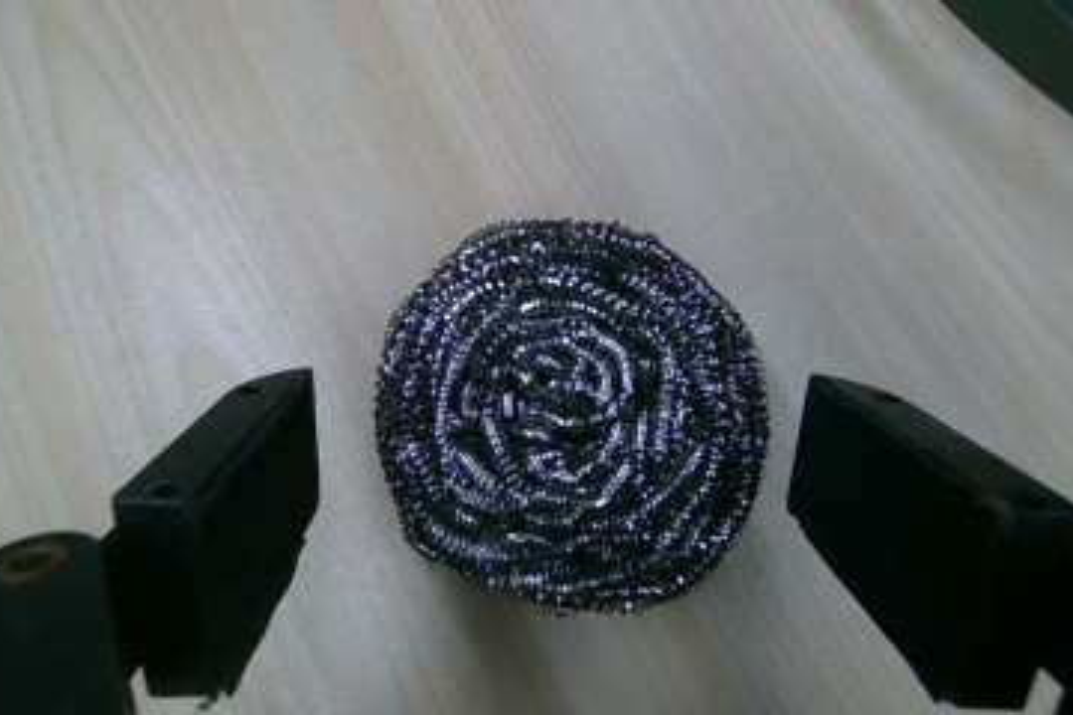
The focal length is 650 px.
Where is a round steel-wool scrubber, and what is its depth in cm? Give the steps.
Location: (573, 406)
Edges: (572, 221), (572, 612)
Size in the image = 612 - 221 = 391 px
True size ≈ 5.8 cm
Distance from the camera = focal length * true size / size in the image = 650 * 5.8 / 391 = 9.6 cm
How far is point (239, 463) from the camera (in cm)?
7.1
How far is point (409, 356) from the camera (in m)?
0.097
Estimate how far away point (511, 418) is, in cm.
9.0
